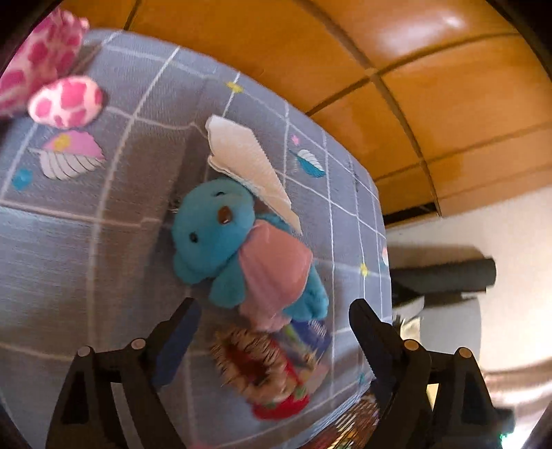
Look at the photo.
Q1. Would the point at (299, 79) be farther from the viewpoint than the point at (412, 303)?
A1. No

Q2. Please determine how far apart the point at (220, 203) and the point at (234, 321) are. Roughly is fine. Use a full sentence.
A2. The estimated distance from the point at (234, 321) to the point at (220, 203) is 4 inches.

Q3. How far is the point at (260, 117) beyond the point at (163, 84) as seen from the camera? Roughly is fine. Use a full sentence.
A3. Subtracting the depth of the point at (163, 84) from that of the point at (260, 117) gives 4 inches.

